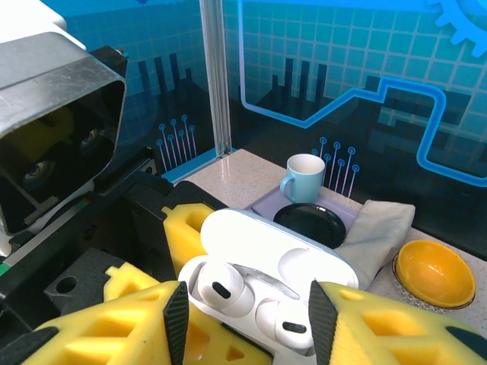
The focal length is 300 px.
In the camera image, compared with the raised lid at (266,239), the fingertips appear lower.
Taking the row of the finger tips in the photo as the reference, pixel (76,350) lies below it.
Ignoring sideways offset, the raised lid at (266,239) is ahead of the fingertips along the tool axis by 1.9 cm.
